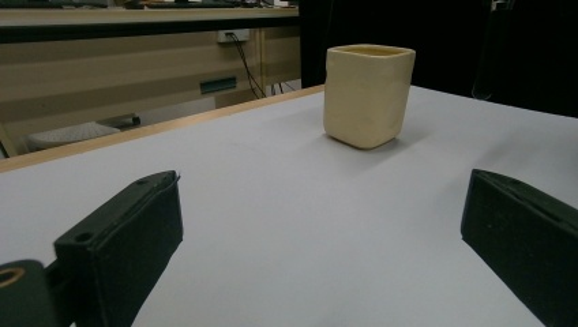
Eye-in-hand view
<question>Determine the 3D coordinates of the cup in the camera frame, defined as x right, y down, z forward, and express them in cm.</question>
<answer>(8.6, -7.2, 31.5)</answer>
